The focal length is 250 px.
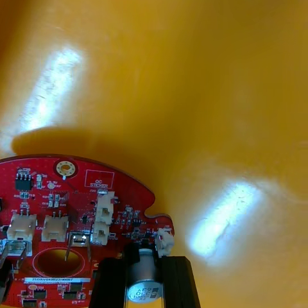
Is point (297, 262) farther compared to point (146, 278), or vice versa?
point (297, 262)

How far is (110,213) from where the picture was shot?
0.098 m

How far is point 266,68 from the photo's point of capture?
91mm

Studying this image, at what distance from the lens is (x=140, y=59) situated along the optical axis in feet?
0.286

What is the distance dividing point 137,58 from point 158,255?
0.080 meters

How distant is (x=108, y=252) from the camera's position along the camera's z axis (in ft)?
0.370

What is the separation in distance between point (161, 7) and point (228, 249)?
109 mm

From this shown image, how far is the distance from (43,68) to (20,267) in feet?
0.279

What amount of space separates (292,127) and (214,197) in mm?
43

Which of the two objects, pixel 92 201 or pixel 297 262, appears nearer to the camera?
pixel 92 201

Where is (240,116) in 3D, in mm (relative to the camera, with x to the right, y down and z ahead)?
(34, -15, 98)

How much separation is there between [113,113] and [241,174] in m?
0.059

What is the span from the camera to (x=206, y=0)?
0.081 meters

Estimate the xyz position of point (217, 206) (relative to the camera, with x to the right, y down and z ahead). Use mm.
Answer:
(28, 24, 114)

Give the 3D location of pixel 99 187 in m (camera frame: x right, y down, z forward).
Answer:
(-0.021, 0.013, 0.098)

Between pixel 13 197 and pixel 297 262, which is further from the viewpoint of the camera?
pixel 297 262

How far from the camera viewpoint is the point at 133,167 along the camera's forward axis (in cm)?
10.4

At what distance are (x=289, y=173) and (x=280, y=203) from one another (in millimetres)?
15

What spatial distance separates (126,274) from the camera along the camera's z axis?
97 millimetres

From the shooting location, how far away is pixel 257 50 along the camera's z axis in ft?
0.290

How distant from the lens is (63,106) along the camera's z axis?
92 mm
